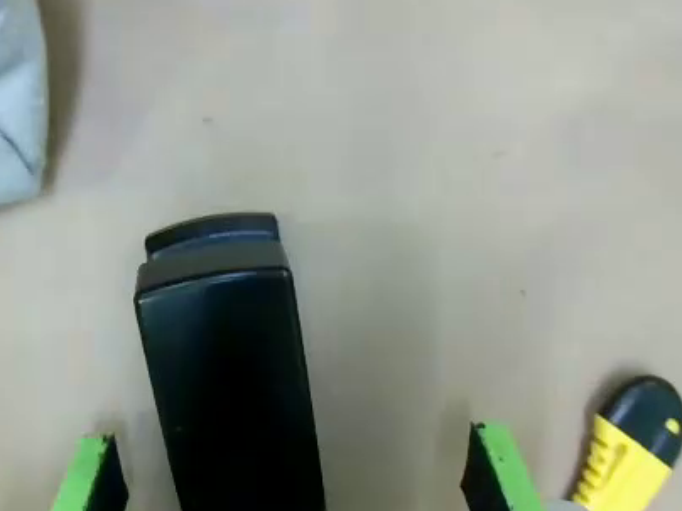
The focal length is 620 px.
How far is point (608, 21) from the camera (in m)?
0.151
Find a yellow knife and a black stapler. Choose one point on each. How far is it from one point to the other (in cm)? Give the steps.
Yellow knife: at (628, 456), depth: about 15.1 cm
Black stapler: at (232, 427), depth: about 11.2 cm
Difference in the image plane: about 11.4 cm
Depth difference = 15.1 - 11.2 = 3.9 cm
Distance = sqrt(difference in the image plane^2 + depth difference^2) = sqrt(11.4^2 + 3.9^2) = 12.0 cm
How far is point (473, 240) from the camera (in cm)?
15.5
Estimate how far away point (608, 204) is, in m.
0.156
